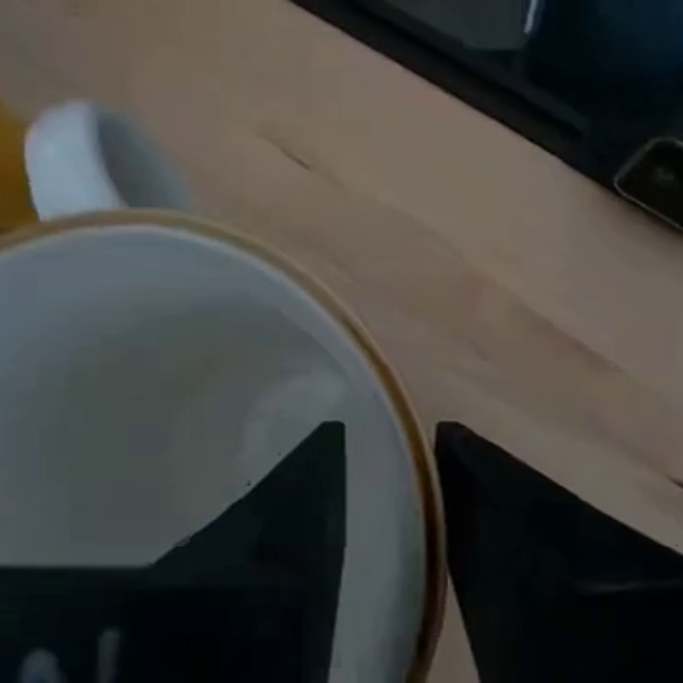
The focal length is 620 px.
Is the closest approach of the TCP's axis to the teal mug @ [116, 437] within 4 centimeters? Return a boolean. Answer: false
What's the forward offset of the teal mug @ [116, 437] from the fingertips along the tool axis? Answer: ~21 millimeters
